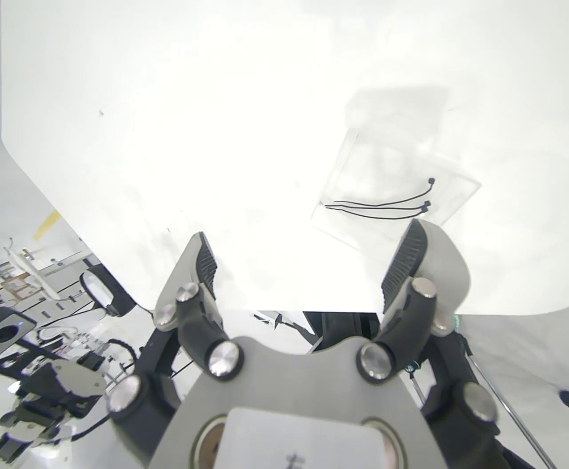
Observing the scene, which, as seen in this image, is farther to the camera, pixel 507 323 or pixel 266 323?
pixel 266 323

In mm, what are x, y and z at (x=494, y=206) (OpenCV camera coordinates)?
(152, -10, 156)

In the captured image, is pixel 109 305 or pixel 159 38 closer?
pixel 159 38

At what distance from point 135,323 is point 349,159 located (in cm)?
413.0

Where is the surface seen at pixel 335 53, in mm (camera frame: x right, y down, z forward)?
(27, -130, 155)

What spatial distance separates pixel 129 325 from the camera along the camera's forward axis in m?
3.121

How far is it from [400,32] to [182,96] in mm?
228

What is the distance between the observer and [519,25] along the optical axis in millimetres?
113

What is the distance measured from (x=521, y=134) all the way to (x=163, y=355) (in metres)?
0.231

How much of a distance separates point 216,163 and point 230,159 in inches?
0.99

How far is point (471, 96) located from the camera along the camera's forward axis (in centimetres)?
13.4

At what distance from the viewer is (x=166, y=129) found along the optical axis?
26.4cm

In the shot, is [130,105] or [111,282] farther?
[111,282]

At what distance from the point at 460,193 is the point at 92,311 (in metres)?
3.591

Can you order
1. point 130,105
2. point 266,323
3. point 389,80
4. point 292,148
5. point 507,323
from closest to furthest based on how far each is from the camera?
point 389,80, point 292,148, point 130,105, point 507,323, point 266,323

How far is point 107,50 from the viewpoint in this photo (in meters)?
0.245

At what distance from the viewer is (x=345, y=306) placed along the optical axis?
0.275m

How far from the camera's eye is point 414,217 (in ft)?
0.604

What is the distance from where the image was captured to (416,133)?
15.6 centimetres

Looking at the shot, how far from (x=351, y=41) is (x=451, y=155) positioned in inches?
4.52

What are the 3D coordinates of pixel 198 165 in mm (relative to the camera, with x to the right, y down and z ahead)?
(-143, -74, 272)

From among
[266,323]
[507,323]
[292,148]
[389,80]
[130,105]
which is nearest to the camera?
[389,80]

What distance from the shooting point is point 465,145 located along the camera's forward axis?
14.7 cm
